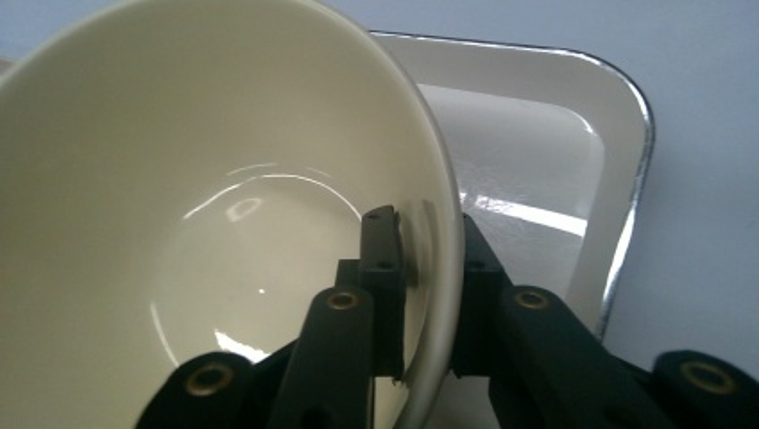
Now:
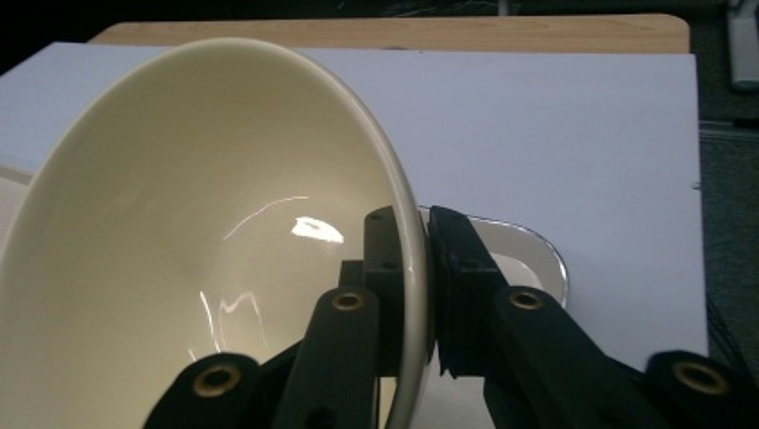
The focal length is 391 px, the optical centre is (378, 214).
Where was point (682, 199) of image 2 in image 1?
out of view
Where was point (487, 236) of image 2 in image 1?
[524, 76]
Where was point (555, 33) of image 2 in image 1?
out of view
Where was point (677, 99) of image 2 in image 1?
out of view
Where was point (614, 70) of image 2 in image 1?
out of view
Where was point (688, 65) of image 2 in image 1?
out of view
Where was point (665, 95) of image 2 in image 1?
out of view
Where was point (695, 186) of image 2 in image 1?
out of view
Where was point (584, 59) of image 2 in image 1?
out of view
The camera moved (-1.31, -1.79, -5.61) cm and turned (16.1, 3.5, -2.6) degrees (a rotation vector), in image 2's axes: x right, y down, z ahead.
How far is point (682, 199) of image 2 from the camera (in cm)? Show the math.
Same point in image 1: out of view, so can't triangulate
Depth ≈ 20.1 cm
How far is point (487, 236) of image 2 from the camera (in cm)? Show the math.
Same point in image 1: (524, 76)
Lens distortion: small
Without the rotation = (524, 76) rotated by (-16.1, -3.5, 2.6) degrees = (494, 198)
Shift in y = 198 − 236 = -38 px
Pixels from centre = 198 − 214 = -16 px
Depth = (focal length × move down − pixels from centre × move ahead) ÷ shift = (391 × (-1.79) − (-16) × (-5.61)) ÷ (-38) = (-699.89 − 89.76) ÷ (-38) = -789.65 ÷ (-38) = 20.8 cm
